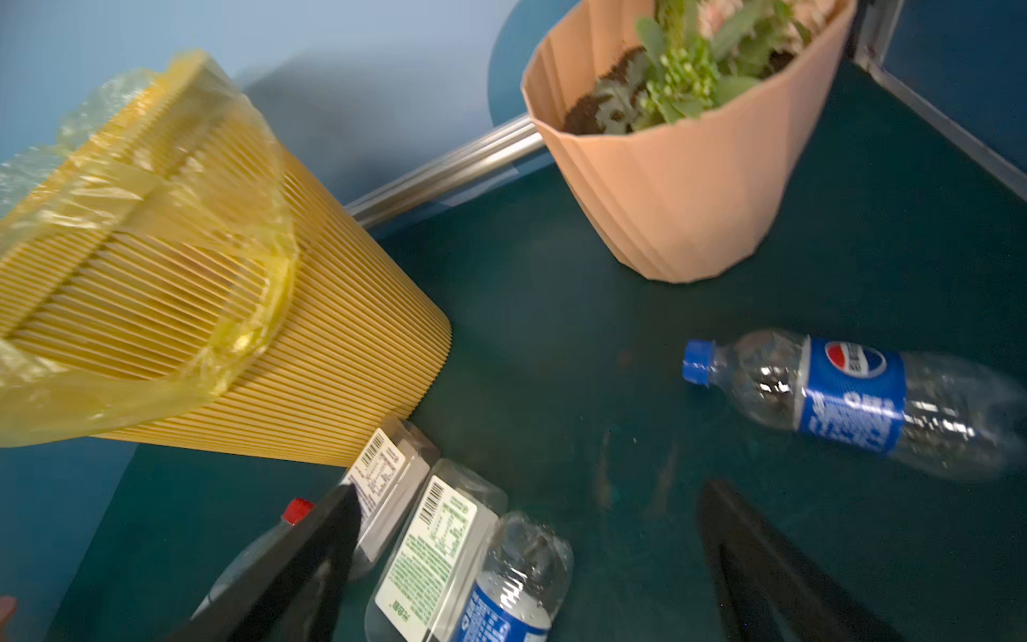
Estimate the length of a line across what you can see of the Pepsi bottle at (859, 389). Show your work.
Physical span ≈ 5.4 cm
Opposite edges: (844, 442), (871, 348)
Apparent span = √((871 - 844)² + (442 - 348)²) = 98 px
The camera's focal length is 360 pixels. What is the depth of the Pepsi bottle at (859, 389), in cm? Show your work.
Depth = focal length · physical span / apparent span = 360 · 5.4 / 98 = 19.8 cm
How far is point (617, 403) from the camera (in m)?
0.311
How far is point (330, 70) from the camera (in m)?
0.403
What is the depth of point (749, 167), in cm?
21.3
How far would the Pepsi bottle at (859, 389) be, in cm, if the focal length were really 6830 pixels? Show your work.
Depth = focal length · physical span / apparent span = 6830 · 5.4 / 98 = 376.3 cm
